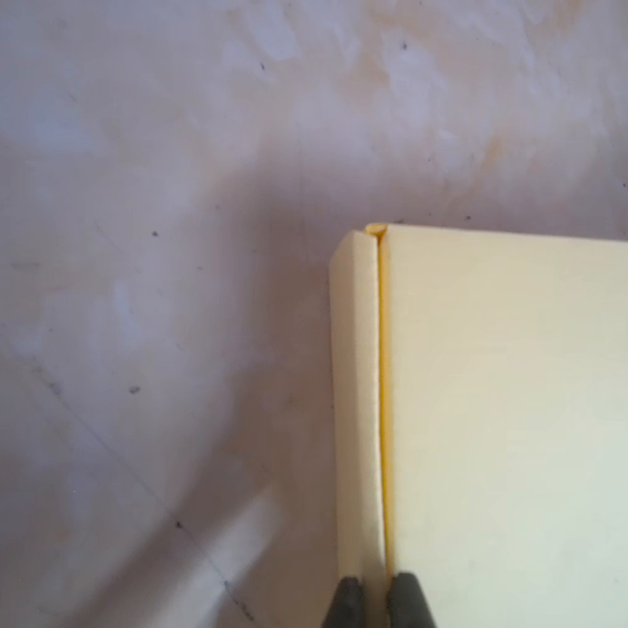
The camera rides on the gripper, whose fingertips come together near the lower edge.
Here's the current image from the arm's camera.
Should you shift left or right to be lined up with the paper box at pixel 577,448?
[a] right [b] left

[a] right

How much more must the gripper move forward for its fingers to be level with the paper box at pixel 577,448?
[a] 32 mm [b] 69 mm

[a] 32 mm

